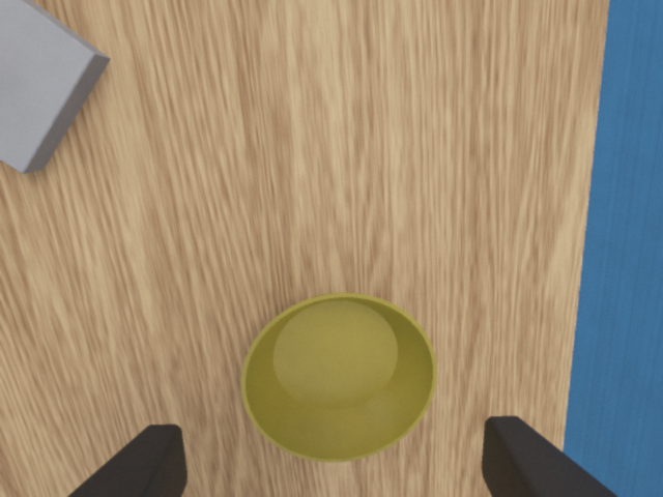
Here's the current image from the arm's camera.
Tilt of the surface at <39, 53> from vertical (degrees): 90 degrees
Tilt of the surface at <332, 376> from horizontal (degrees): 0 degrees
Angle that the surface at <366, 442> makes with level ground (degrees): 65 degrees
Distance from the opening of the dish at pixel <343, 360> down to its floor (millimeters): 20 mm
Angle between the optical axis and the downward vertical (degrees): 18 degrees
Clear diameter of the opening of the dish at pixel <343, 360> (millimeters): 79 mm
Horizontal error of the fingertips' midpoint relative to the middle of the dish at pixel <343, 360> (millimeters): 42 mm
